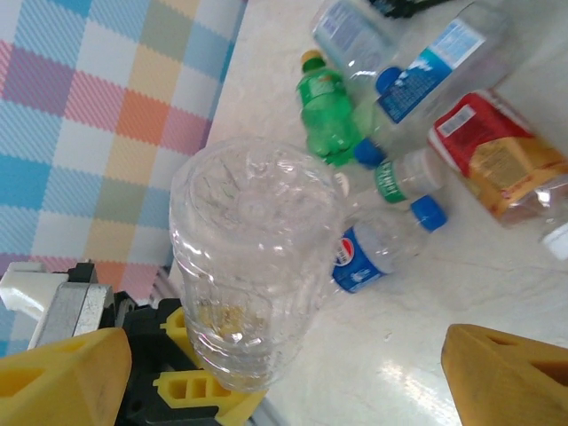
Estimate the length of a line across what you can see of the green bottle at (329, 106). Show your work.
True size ≈ 5.6 cm
Edges: (302, 115), (349, 100)
Size in pixels = sqrt((349 - 302)^2 + (115 - 100)^2) = 49 px
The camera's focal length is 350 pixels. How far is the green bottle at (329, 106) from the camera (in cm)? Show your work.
Distance = focal length * true size / size in pixels = 350 * 5.6 / 49 = 40.0 cm
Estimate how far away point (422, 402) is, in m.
0.303
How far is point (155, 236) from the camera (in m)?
0.770
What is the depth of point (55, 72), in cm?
58.5
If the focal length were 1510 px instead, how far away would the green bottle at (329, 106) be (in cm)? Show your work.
Distance = focal length * true size / size in pixels = 1510 * 5.6 / 49 = 172.6 cm
